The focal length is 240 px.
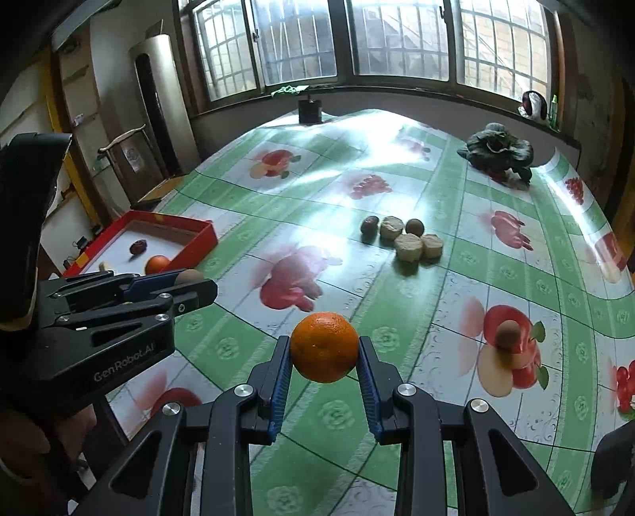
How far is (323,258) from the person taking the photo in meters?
0.25

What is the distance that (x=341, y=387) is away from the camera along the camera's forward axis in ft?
0.52

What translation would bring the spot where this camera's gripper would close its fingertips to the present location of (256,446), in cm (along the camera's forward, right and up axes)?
(0.3, -4.2, -7.2)

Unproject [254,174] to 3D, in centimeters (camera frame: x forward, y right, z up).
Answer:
(40.0, -11.6, 19.4)

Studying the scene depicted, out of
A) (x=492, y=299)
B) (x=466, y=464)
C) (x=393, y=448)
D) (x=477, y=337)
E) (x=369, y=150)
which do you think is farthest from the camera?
(x=369, y=150)

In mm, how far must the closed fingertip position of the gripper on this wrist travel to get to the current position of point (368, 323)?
72

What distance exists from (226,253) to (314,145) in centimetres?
29.8

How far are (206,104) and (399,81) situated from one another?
160.2 cm

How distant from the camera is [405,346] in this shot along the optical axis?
172mm

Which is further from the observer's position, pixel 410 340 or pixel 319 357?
pixel 410 340

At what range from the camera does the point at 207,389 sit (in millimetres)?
162

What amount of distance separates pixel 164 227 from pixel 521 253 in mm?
506

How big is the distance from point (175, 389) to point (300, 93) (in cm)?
157.8

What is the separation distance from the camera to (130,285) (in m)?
0.13

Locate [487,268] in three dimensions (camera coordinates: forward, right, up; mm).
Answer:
(213, 175, 14)

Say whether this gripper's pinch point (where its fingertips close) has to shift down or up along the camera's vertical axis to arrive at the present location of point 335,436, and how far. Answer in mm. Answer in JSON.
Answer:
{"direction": "down", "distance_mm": 62}

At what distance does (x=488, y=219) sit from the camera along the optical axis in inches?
10.57

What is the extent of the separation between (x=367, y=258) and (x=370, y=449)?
0.17 meters

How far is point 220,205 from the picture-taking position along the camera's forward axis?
0.36 metres

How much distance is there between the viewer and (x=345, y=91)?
41.88 inches

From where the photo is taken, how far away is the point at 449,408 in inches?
2.68

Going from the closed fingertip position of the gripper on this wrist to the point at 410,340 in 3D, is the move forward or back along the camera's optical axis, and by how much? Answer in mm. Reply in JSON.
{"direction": "forward", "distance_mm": 45}

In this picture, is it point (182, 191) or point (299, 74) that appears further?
point (299, 74)

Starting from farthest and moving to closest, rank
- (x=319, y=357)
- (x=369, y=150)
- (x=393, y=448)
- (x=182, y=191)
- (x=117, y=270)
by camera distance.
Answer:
1. (x=369, y=150)
2. (x=182, y=191)
3. (x=117, y=270)
4. (x=393, y=448)
5. (x=319, y=357)

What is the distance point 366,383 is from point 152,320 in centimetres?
9.7

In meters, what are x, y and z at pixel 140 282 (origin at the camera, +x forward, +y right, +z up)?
(0.133, -0.121, 0.000)

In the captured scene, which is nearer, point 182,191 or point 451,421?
point 451,421
